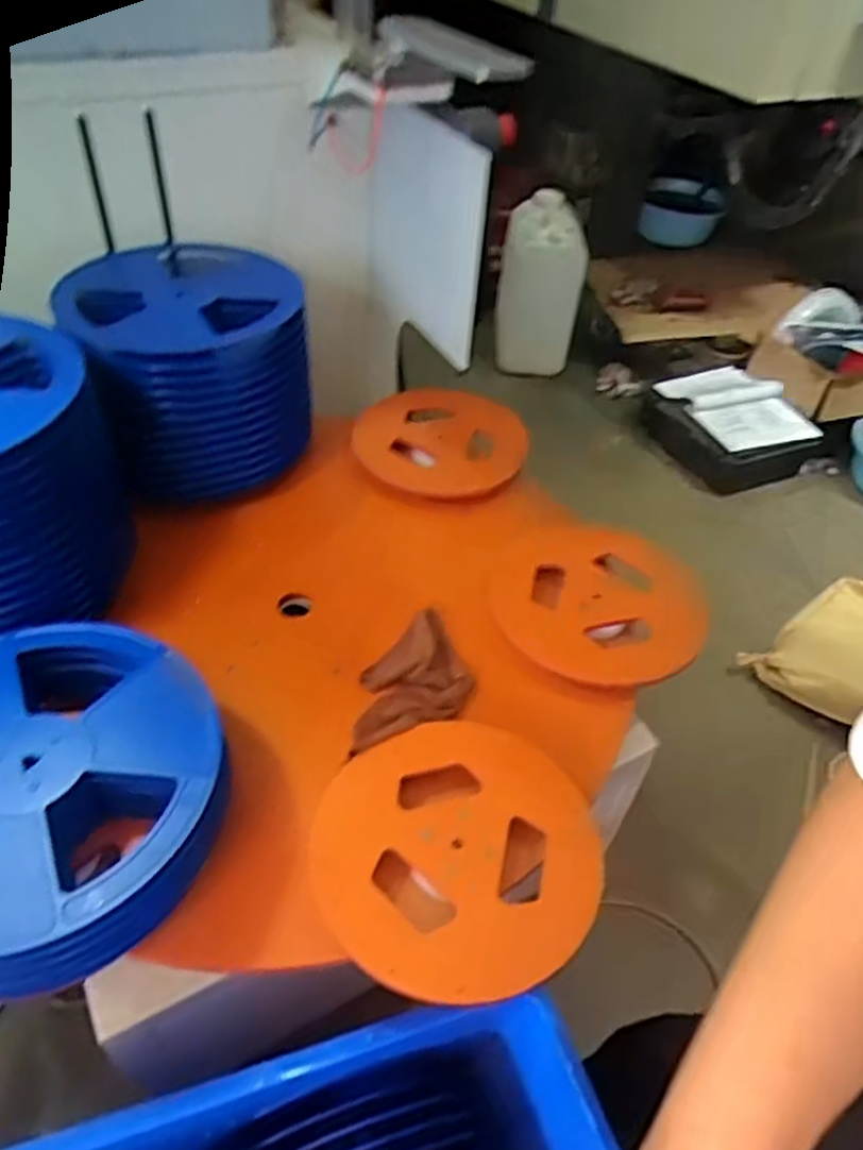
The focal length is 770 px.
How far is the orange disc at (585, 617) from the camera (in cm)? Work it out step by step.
Edges: (491, 609), (708, 610)
Real size: about 28.1 cm
Size in pixels = sqrt((708 - 491)^2 + (610 - 609)^2) = 217 px
Depth = focal length * real size / size in pixels = 770 * 28.1 / 217 = 99.7 cm
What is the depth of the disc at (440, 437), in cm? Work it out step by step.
Edges: (351, 444), (528, 444)
Real size: about 27.6 cm
Size in pixels = 528 - 351 = 177 px
Depth = focal length * real size / size in pixels = 770 * 27.6 / 177 = 120.1 cm
